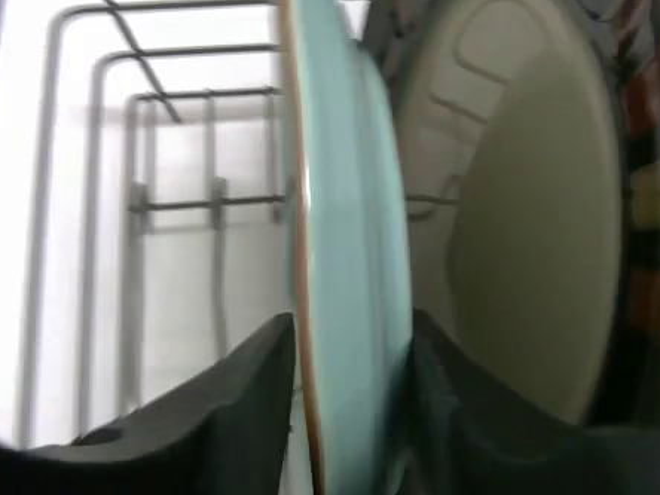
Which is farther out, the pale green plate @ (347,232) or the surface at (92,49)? The surface at (92,49)
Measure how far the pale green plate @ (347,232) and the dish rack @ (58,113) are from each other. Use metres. About 0.281m
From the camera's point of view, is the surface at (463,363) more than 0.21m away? No
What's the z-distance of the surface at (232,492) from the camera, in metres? About 0.088m
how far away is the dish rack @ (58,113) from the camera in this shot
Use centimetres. About 33.4cm
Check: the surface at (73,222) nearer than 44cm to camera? Yes
